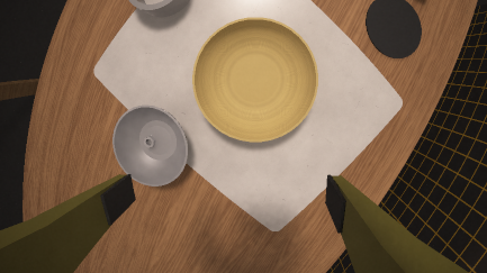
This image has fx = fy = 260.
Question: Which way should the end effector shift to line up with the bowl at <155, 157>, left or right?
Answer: Left, that's it.

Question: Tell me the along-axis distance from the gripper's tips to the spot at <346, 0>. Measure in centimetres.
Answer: About 26.5cm, forward only.

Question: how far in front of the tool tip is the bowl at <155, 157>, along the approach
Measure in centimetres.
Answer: Around 24.7cm forward.

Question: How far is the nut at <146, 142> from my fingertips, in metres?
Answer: 0.296m, roughly.

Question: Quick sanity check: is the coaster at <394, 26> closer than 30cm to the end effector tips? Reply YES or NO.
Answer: NO.

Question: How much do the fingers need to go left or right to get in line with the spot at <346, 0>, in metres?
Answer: Estimate: 0.140m to the right.

